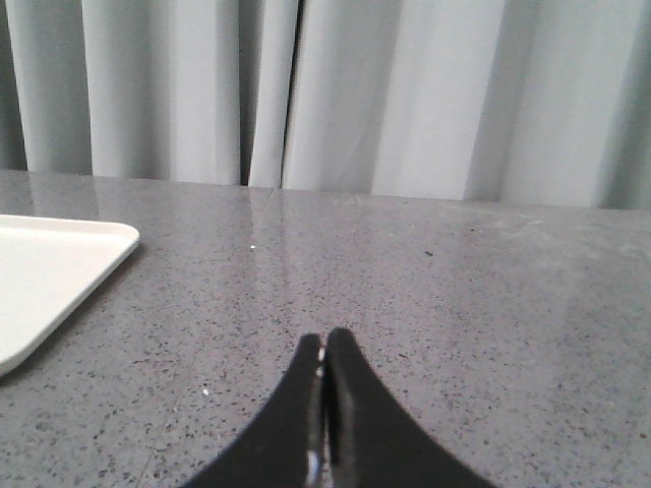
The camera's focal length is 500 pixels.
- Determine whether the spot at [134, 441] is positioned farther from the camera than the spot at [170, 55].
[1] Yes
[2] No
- 2
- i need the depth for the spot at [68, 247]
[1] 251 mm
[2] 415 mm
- 2
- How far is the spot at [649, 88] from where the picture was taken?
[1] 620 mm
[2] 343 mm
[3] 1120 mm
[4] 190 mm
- 1
